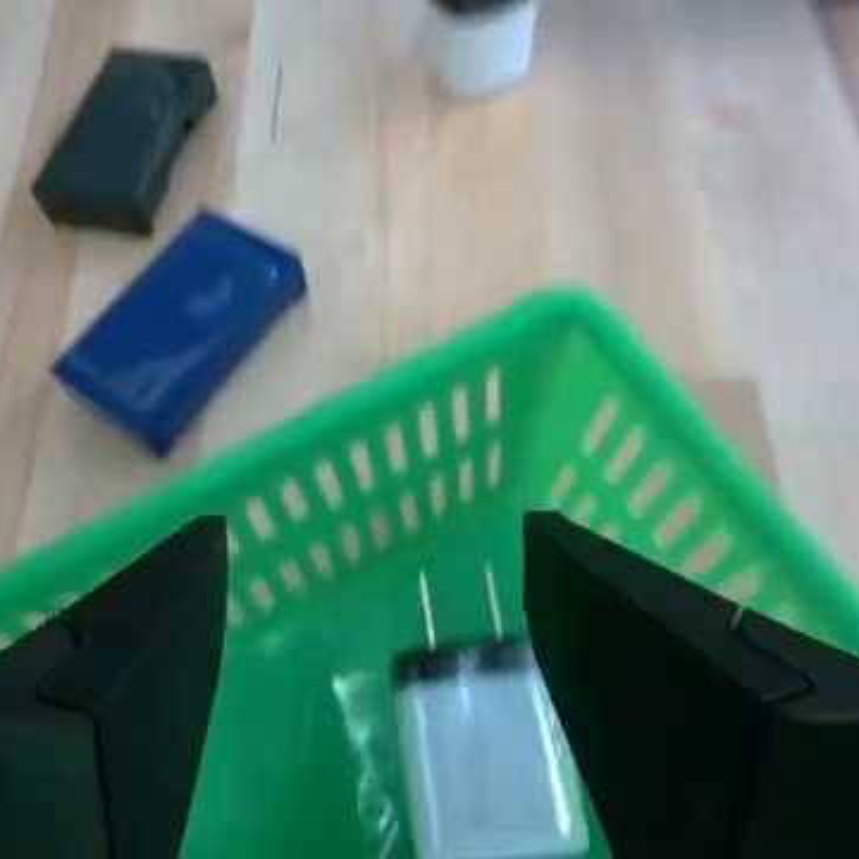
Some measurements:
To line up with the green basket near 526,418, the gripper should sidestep right.
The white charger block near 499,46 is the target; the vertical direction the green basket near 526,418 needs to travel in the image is up.
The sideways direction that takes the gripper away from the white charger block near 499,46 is left.
